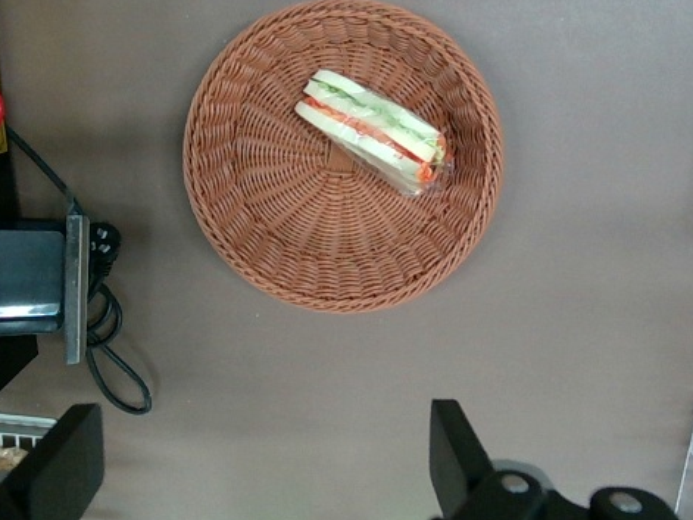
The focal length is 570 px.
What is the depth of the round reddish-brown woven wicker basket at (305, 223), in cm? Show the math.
True size ≈ 29.0 cm
Edge pixels: (184, 154), (502, 154)
Apparent size = 502 - 184 = 318 px
Depth = focal length × true size / apparent size = 570 × 29.0 / 318 = 52.0 cm
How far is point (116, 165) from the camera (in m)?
0.581
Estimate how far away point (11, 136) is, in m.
0.568
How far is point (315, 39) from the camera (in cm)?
52.3
